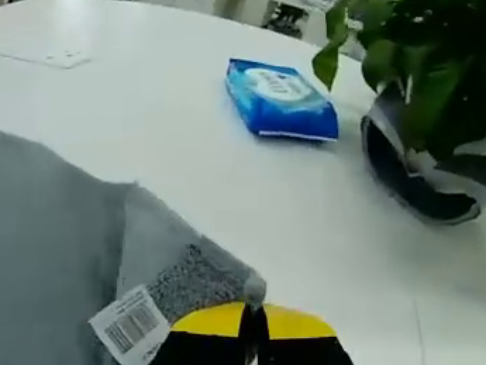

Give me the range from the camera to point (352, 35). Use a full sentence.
The camera's distance to point (352, 35) comes out to 30.8 cm.
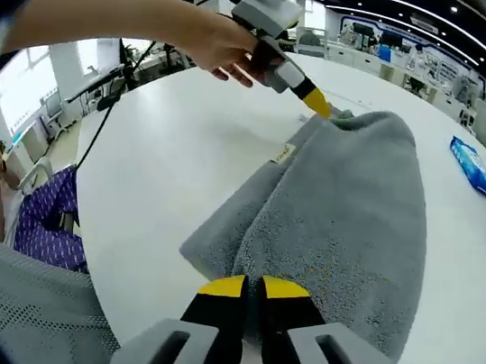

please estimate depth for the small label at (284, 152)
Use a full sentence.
In camera coordinates, the small label at (284, 152) has a depth of 23.0 cm.
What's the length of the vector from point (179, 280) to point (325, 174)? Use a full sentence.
The straight-line distance between point (179, 280) and point (325, 174) is 16.5 cm.
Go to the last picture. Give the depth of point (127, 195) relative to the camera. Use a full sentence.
The range from the camera to point (127, 195) is 20.1 cm.
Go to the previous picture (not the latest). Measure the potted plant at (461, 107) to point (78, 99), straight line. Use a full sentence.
The actual distance between the potted plant at (461, 107) and point (78, 99) is close to 37.9 cm.
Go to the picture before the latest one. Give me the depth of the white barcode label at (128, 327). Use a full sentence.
The depth of the white barcode label at (128, 327) is 11.3 cm.
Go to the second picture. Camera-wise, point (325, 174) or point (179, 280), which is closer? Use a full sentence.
Checking point (325, 174) against point (179, 280), the one with less depth is point (179, 280).
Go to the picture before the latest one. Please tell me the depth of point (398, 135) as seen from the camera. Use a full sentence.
Measured from the camera, point (398, 135) is 23.5 cm away.
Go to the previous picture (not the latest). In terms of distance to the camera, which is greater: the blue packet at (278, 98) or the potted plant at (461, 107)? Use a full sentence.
Seen from the camera, of the blue packet at (278, 98) and the potted plant at (461, 107) the further one is the blue packet.
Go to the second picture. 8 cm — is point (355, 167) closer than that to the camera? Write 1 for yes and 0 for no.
0
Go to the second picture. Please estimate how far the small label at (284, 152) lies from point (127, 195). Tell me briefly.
Straight-line distance, the small label at (284, 152) to point (127, 195): 20.2 cm.
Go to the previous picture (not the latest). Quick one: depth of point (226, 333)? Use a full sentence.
Point (226, 333) is at a depth of 8.6 cm.
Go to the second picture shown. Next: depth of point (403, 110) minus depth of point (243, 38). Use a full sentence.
With point (243, 38) set to zero depth, point (403, 110) sits at 21.1 cm.
